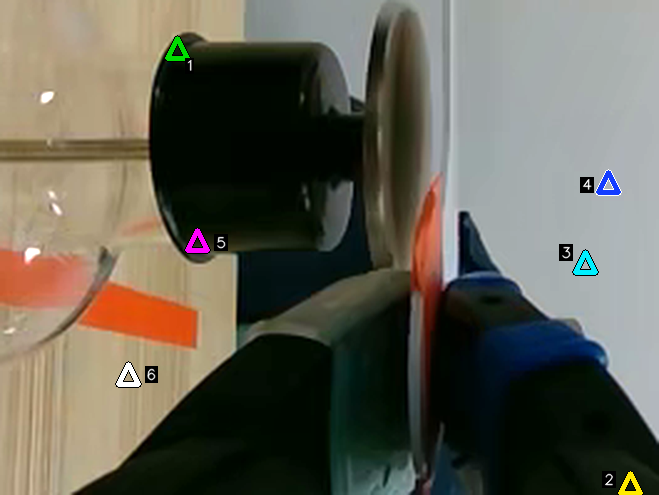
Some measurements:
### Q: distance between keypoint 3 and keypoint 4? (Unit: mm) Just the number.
108

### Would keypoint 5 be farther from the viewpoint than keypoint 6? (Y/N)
N

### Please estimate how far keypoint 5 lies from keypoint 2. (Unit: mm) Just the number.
104

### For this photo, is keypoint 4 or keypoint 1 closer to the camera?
keypoint 1

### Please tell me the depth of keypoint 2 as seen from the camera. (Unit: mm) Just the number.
77

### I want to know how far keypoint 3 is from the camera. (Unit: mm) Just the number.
1108

